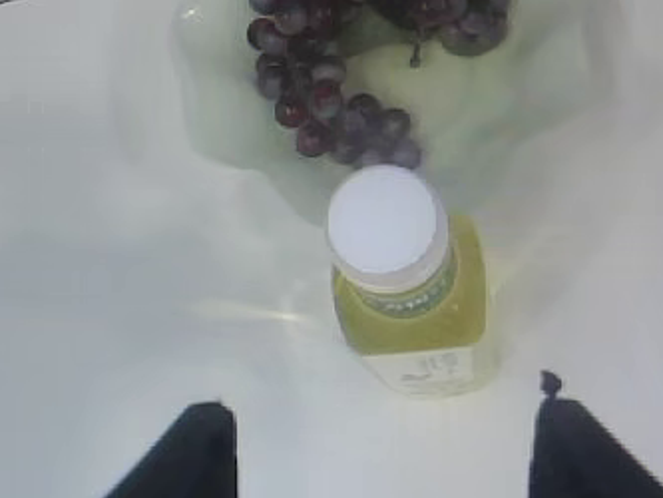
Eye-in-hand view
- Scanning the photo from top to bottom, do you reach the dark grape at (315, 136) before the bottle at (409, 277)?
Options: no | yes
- yes
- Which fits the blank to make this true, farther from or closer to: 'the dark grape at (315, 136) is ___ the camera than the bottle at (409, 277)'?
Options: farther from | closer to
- farther from
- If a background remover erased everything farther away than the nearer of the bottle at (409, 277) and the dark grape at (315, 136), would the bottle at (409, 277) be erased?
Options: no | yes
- no
